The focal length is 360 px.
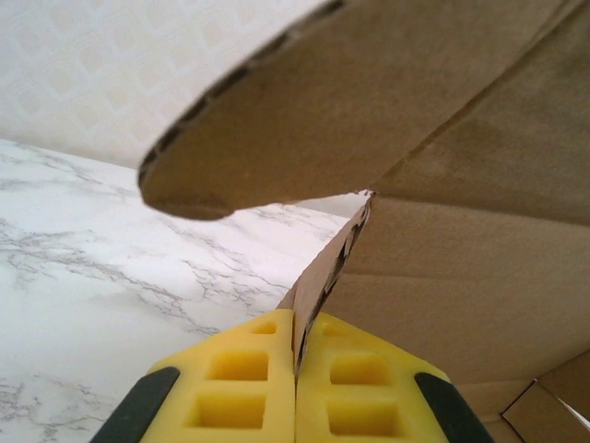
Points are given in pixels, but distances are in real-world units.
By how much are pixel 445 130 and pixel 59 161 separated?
492 millimetres

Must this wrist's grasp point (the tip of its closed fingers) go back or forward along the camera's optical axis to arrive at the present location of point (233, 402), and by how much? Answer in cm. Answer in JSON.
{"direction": "back", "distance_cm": 3.6}

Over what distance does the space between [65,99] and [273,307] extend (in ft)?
1.19

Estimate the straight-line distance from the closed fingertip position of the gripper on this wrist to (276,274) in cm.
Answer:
29.1

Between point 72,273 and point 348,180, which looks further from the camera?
point 72,273

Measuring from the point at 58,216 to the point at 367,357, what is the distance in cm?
37.1

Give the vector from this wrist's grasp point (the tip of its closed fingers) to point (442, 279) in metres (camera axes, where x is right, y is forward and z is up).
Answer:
(0.046, 0.019, 0.011)

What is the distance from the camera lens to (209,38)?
43.1cm

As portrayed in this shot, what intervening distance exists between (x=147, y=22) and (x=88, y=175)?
0.628ft

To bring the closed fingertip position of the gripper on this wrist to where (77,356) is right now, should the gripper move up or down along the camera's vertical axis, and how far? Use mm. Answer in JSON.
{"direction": "down", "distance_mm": 59}

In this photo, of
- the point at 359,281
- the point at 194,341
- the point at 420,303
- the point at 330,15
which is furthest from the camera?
the point at 194,341

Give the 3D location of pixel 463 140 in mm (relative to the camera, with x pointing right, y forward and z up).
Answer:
(32, 69, 15)

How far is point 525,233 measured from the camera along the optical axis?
106 millimetres

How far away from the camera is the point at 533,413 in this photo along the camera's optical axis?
0.852 ft

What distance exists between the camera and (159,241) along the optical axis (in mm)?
366

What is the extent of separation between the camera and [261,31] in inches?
17.21

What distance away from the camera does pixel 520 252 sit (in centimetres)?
11.4

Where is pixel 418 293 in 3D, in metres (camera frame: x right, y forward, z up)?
(0.041, 0.118, -0.024)

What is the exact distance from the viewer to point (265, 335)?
77 millimetres

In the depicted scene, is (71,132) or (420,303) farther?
(71,132)

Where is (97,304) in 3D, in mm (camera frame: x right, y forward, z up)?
(-150, 274, -64)

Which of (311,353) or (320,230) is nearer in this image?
(311,353)

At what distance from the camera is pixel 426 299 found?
12.3cm

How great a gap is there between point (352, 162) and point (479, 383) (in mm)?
229

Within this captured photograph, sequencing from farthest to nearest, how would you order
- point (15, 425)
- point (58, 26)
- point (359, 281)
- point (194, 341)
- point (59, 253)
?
point (58, 26) > point (59, 253) > point (194, 341) > point (15, 425) > point (359, 281)

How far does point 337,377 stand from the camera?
7.1cm

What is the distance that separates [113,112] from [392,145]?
0.48 meters
